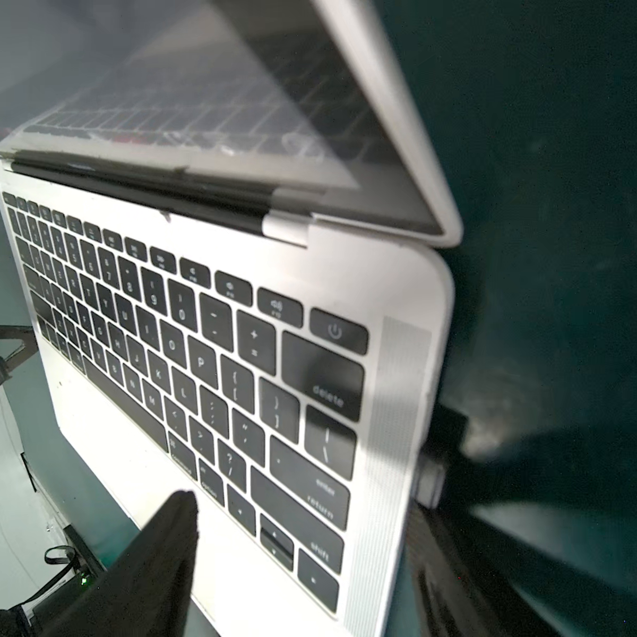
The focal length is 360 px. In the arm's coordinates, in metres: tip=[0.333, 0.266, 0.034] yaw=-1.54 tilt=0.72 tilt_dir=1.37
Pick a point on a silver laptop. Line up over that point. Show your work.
Silver laptop: at (227, 204)
Spot straight below the gripper: (324, 483)
Gap right in the image ≈ -0.041 m
Gap up in the image ≈ 0.073 m
Image right, in the arm's axes = (cos(yaw), sin(yaw)) = (cos(-1.54), sin(-1.54)) = (0.031, -1.000)
Image up, in the arm's axes = (-sin(yaw), cos(yaw)) = (1.000, 0.031)
Move = gap right × image right + gap up × image up = -0.041 × (0.031, -1.000) + 0.073 × (1.000, 0.031) = (0.072, 0.043) m
New position = tip + move = (0.333, 0.266) + (0.072, 0.043) = (0.405, 0.309) m
Length of the move = √(0.072² + 0.043²) = 0.084 m
Lined up to begin with (within 0.02 m)? 0.084 ≥ 0.02, so no
